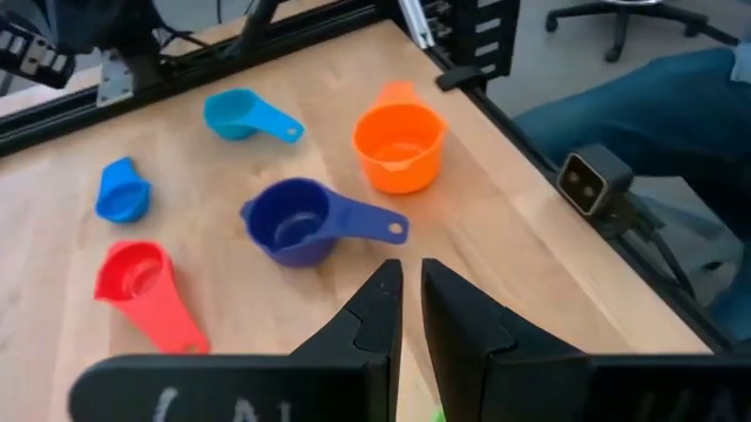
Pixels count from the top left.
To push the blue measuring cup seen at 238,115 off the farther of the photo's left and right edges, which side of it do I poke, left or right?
left
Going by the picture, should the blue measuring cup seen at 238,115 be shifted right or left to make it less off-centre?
right
